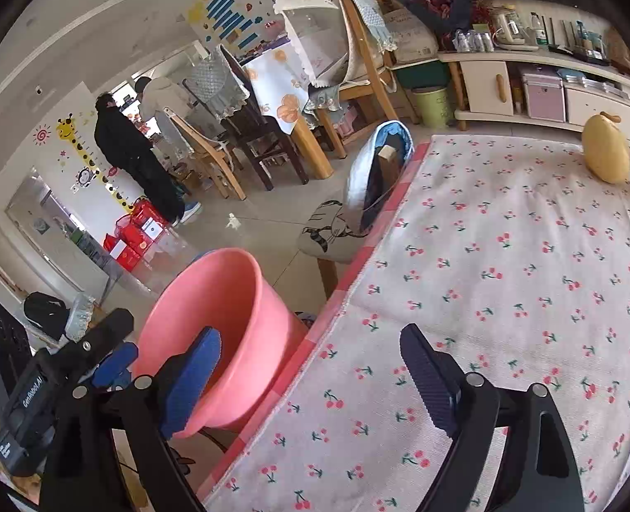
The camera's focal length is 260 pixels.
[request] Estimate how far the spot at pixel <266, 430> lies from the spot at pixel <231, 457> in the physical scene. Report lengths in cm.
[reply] 4.8 centimetres
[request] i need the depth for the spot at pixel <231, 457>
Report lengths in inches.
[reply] 6.4 inches
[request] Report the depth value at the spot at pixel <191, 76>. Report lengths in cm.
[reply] 98.9 centimetres
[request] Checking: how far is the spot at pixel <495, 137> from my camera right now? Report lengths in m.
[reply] 0.280 metres
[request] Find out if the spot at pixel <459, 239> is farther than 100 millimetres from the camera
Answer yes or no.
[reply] yes
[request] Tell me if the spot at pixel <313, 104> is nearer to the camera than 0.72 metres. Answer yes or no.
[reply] no
